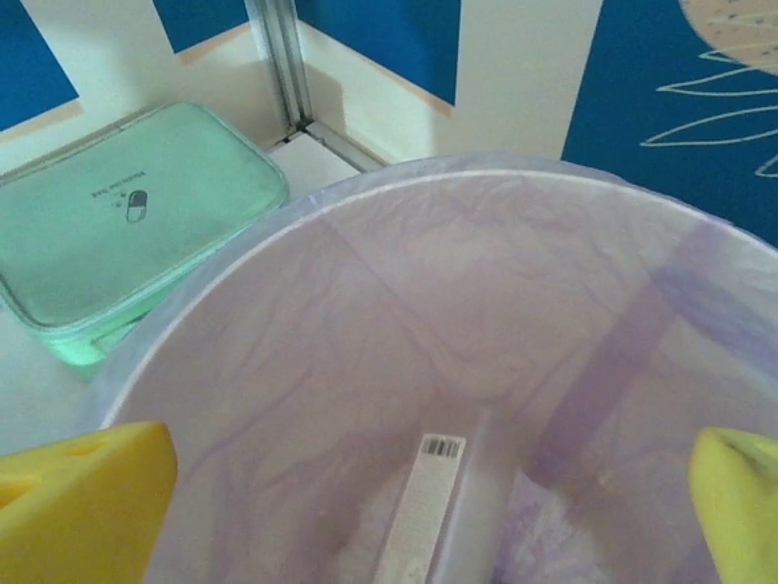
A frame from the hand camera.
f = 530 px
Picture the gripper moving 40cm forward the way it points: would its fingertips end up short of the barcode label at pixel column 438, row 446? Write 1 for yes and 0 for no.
0

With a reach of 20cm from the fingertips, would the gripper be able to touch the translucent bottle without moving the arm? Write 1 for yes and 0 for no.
0

